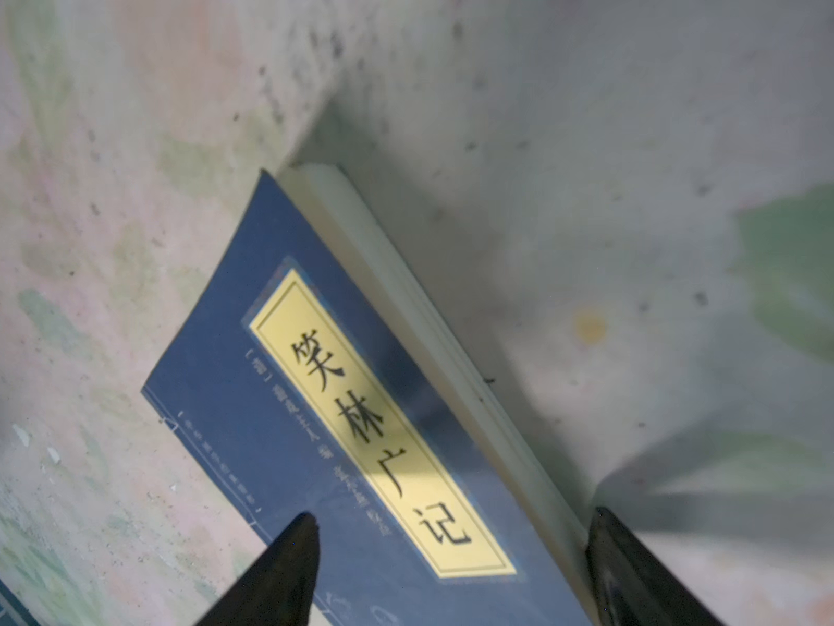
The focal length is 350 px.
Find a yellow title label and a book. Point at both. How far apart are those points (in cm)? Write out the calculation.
Yellow title label: at (294, 327), depth ≈ 8.8 cm
Book: at (315, 385), depth ≈ 9.3 cm
Difference across the image ≈ 1.5 cm
Depth difference = 9.3 − 8.8 = 0.5 cm
Straight-line distance = √(difference across the image² + depth difference²) = √(1.5² + 0.5²) = 1.6 cm
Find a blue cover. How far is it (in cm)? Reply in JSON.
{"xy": [210, 387], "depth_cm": 11.3}
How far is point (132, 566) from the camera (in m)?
0.264
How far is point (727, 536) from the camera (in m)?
0.086
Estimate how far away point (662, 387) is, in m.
0.079
